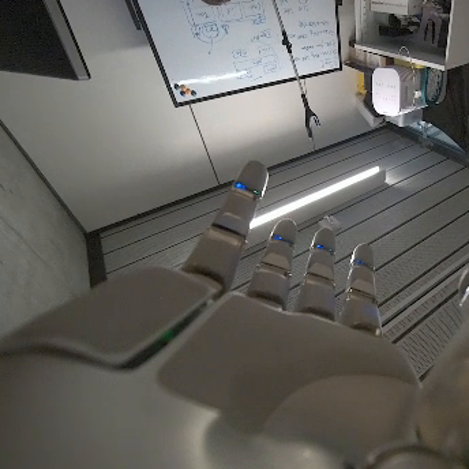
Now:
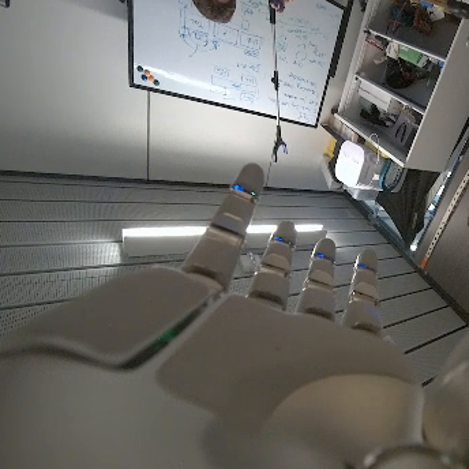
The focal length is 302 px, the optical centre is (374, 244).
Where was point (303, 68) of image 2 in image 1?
[310, 11]
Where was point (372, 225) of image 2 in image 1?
[425, 147]
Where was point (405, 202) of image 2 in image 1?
[454, 108]
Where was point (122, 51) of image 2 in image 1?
[157, 76]
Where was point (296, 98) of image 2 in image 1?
[313, 47]
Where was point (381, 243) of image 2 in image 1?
[440, 162]
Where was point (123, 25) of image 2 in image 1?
[149, 50]
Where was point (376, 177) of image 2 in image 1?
[418, 94]
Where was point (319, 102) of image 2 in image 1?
[336, 40]
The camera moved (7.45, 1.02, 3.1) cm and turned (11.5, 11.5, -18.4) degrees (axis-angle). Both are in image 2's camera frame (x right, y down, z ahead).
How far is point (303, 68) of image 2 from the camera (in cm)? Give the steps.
Same point in image 1: (310, 11)
Lens distortion: small, but non-square pixels can throw off triangulation
Estimated depth ≈ 211.5 cm
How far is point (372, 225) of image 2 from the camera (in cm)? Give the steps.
Same point in image 1: (425, 147)
Lens distortion: small, but non-square pixels can throw off triangulation
Estimated depth ≈ 295.0 cm
